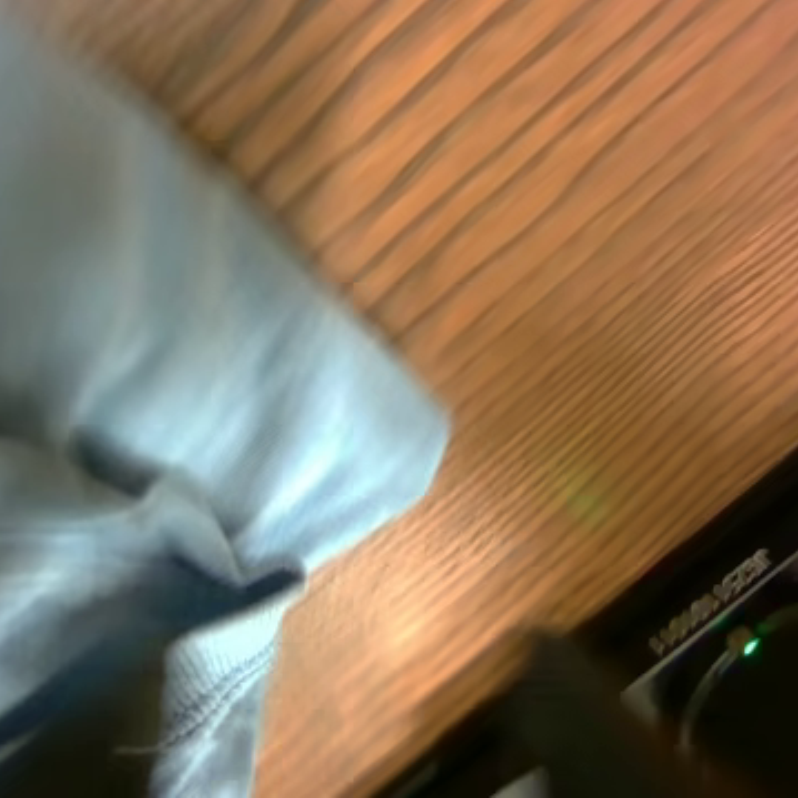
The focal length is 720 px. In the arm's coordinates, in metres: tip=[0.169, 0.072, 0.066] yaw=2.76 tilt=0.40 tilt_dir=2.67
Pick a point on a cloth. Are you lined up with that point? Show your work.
Cloth: at (30, 421)
Going straight down, the gripper lands at: (218, 417)
Error right in the image ≈ -0.036 m
Error up in the image ≈ 0.005 m
Image right, in the arm's axes = (cos(yaw), sin(yaw)) = (cos(2.76), sin(2.76)) = (-0.928, 0.372)
Image up, in the arm's axes = (-sin(yaw), cos(yaw)) = (-0.372, -0.928)
Move = error right × image right + error up × image up = -0.036 × (-0.928, 0.372) + 0.005 × (-0.372, -0.928) = (0.032, -0.018) m
New position = tip + move = (0.169, 0.072) + (0.032, -0.018) = (0.201, 0.054) m
Length of the move = √(0.032² + (-0.018)²) = 0.037 m
Lined up (within 0.02 m)? 0.037 ≥ 0.02, so no
